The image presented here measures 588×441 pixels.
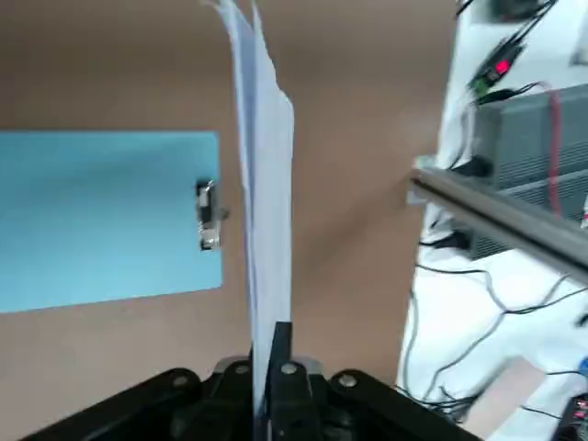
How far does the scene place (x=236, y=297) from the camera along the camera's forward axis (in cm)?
52.6

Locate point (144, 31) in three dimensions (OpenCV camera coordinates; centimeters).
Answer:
(-15.7, -20.1, 36.7)

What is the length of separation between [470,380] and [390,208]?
516mm

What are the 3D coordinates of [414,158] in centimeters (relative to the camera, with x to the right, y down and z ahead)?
(17.5, -9.9, 52.3)

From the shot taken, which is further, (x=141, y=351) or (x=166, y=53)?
(x=141, y=351)

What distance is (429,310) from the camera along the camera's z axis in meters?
0.662

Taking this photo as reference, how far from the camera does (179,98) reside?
40.2 centimetres

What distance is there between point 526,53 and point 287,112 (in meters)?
0.541

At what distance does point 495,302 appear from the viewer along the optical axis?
71.1 cm

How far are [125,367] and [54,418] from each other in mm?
127

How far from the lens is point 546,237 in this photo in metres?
0.318

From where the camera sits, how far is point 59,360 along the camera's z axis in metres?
0.482

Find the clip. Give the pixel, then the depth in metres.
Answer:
[209,228], 0.465 metres

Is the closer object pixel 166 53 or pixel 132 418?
pixel 132 418

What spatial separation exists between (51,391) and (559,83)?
2.868 ft

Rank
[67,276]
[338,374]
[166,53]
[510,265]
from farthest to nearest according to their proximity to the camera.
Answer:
[510,265] > [67,276] > [166,53] > [338,374]

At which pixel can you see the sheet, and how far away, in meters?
(267,194), 0.103 meters

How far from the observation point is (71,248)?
1.406 feet

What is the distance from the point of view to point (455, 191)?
449 mm
